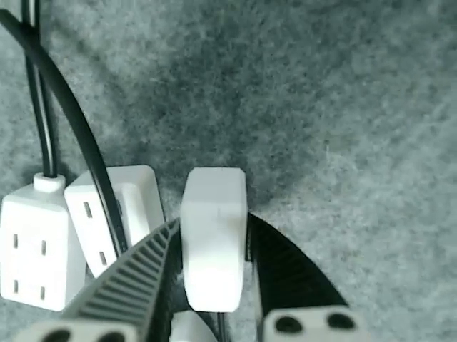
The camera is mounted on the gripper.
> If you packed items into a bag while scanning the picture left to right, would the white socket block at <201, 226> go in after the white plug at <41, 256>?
yes
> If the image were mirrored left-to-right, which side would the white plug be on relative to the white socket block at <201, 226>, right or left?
right
